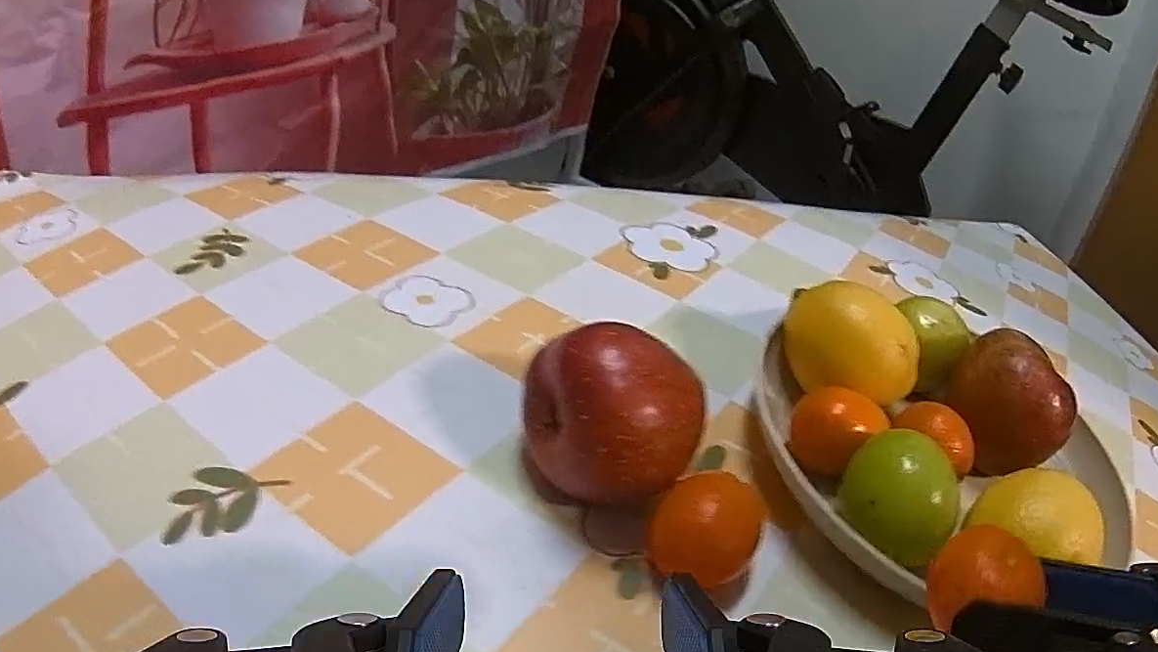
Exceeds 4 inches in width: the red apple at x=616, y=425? No
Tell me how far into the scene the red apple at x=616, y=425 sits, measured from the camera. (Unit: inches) In camera coordinates, the red apple at x=616, y=425 has a depth of 8.7 inches.
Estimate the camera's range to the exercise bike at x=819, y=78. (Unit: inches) Looking through the camera, the exercise bike at x=819, y=78 is about 37.6 inches away.
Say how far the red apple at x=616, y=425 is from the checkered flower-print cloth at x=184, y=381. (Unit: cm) Between the red apple at x=616, y=425 and the checkered flower-print cloth at x=184, y=381, the distance is 17.8 centimetres.
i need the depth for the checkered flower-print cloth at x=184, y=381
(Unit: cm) The checkered flower-print cloth at x=184, y=381 has a depth from the camera of 27.0 centimetres.
